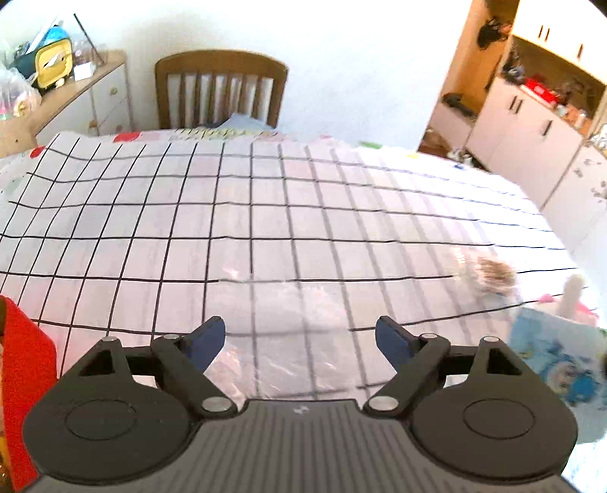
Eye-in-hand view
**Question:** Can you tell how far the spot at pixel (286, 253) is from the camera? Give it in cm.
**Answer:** 25.6 cm or so.

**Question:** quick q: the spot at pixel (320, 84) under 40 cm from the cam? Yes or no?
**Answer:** no

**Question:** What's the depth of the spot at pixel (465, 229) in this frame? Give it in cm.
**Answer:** About 33.5 cm from the camera.

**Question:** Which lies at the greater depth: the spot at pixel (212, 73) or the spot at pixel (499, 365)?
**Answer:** the spot at pixel (212, 73)

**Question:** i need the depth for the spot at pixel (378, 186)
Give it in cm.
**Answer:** 35.6 cm.

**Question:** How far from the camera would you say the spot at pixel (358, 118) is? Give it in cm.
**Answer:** Approximately 109.3 cm.

